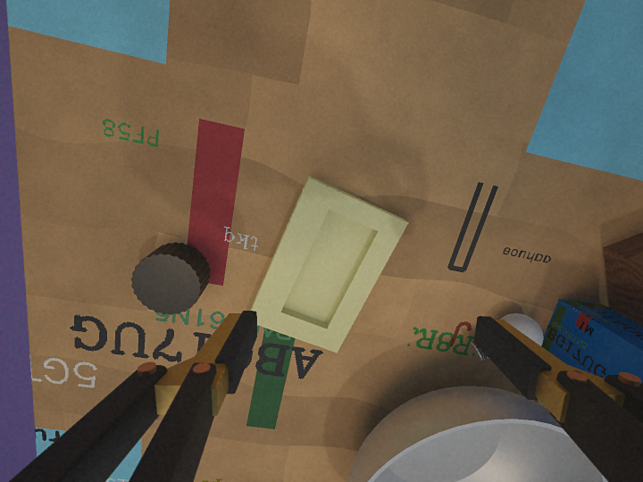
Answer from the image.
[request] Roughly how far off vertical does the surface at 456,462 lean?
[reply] Roughly 90 deg
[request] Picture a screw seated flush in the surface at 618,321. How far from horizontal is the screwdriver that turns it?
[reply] Roughly 0 deg
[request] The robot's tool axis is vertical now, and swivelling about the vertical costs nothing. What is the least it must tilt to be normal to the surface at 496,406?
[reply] Roughly 85 deg
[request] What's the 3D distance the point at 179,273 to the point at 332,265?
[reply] Roughly 9cm
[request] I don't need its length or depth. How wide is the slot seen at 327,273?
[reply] Roughly 3cm
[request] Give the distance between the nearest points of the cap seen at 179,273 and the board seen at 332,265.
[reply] Roughly 3cm
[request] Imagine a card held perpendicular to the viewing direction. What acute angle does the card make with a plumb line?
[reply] Roughly 72 deg
